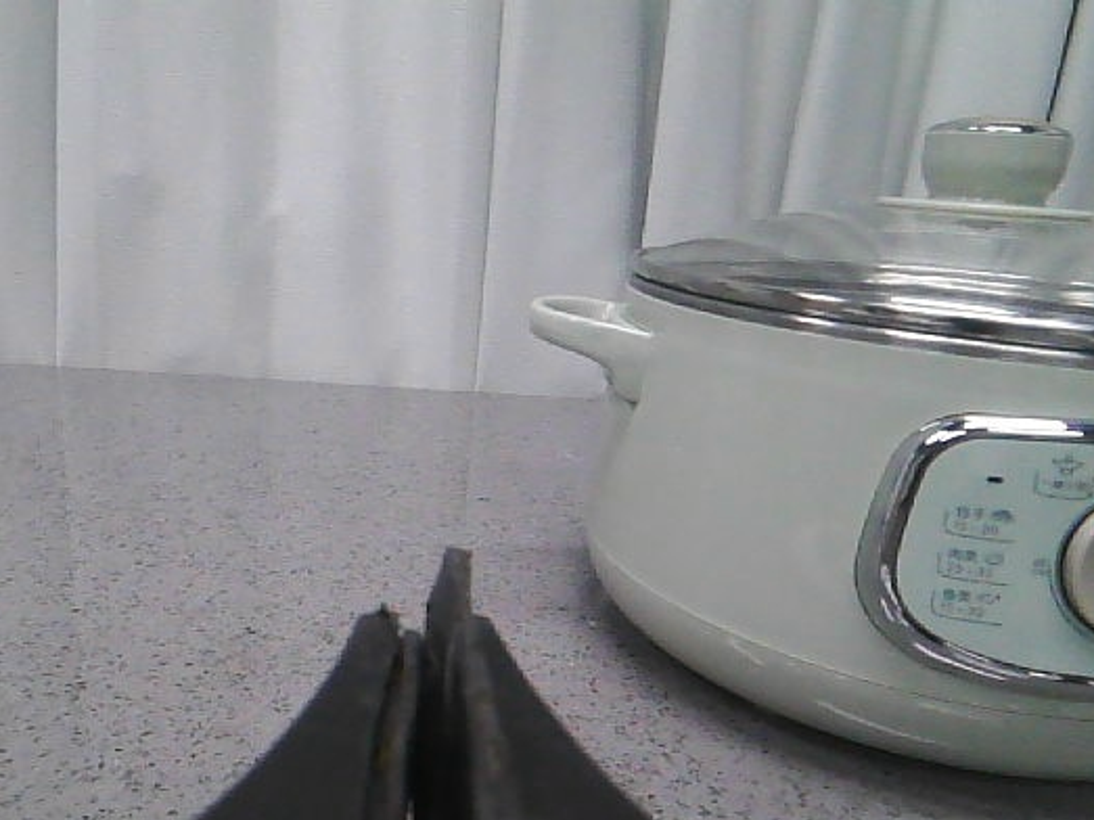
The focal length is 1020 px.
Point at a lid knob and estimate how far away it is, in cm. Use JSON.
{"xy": [998, 160], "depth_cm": 34.8}
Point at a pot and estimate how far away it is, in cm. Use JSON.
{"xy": [854, 526], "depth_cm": 29.2}
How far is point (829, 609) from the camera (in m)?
0.300
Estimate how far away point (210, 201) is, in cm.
75.8
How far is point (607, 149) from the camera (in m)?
0.750
